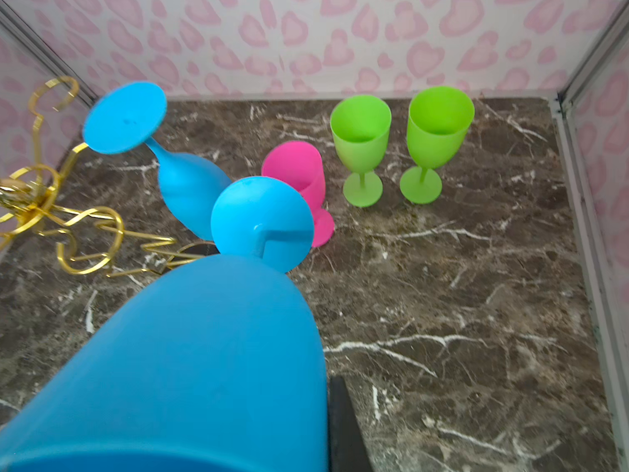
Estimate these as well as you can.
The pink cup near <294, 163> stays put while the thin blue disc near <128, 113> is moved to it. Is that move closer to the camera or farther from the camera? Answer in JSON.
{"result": "farther"}
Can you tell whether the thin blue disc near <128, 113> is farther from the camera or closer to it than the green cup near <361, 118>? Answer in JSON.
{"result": "closer"}
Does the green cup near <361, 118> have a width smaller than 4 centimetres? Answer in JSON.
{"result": false}
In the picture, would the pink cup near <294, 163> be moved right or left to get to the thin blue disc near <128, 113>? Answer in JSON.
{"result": "left"}
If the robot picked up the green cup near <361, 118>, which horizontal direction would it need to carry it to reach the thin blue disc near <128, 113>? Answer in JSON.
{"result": "left"}
